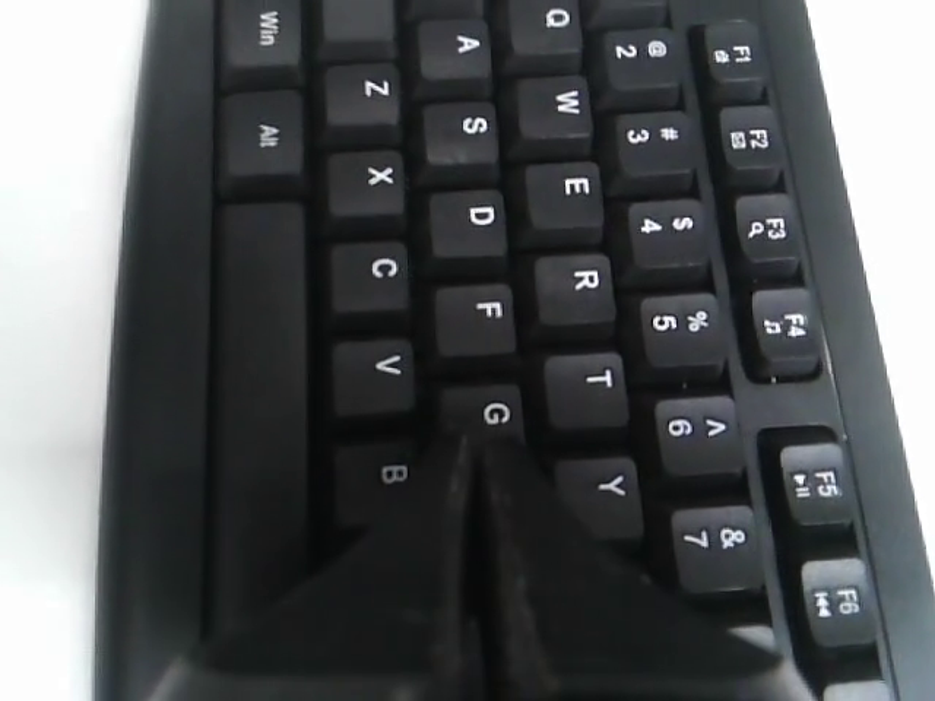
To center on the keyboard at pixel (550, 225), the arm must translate right.
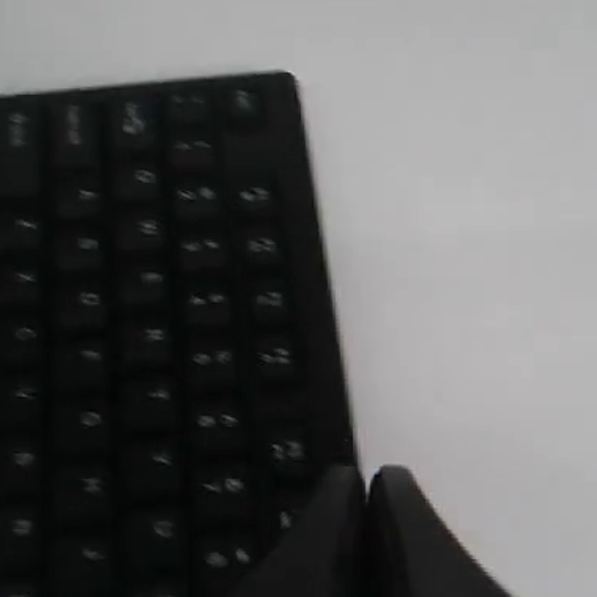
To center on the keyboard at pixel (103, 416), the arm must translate left.
